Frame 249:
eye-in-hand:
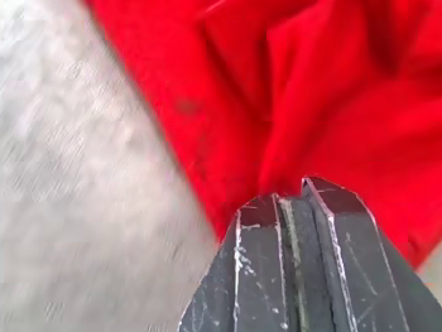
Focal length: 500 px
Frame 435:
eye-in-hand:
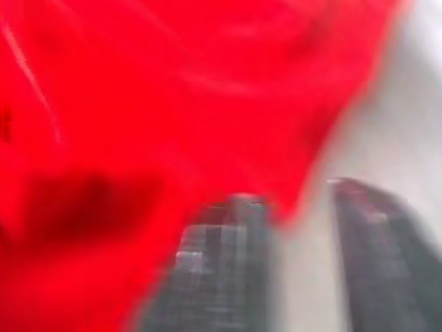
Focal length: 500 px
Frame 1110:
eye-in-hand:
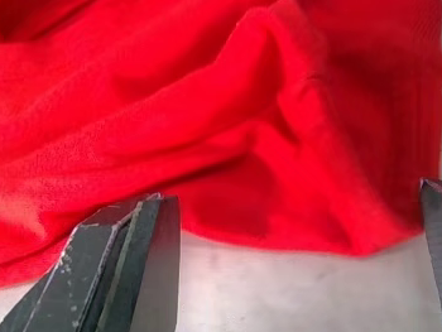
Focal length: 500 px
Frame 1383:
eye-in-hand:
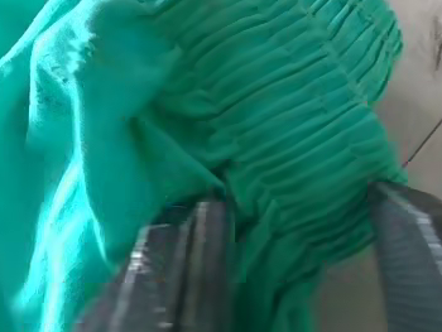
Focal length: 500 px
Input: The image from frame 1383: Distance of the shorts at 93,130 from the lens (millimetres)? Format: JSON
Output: {"value_mm": 89}
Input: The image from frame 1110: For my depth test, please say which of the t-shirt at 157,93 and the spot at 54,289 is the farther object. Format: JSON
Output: {"value": "t-shirt at 157,93"}
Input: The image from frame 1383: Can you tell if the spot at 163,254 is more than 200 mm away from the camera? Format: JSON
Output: {"value": false}
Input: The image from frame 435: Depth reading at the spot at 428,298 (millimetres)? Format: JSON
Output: {"value_mm": 62}
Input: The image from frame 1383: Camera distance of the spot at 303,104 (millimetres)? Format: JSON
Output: {"value_mm": 98}
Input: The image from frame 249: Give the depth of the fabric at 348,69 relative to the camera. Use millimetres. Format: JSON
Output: {"value_mm": 114}
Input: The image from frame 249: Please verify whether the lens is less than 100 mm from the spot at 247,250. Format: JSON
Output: {"value": true}
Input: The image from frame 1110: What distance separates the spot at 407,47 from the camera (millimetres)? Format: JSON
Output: {"value_mm": 123}
